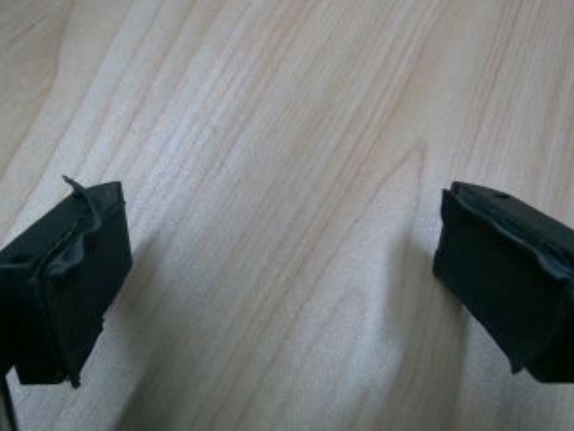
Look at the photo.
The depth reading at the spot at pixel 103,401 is 83 mm.
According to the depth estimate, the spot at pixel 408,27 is 139 mm from the camera.
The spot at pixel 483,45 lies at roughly 138 mm from the camera.
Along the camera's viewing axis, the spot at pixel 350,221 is 106 mm out.
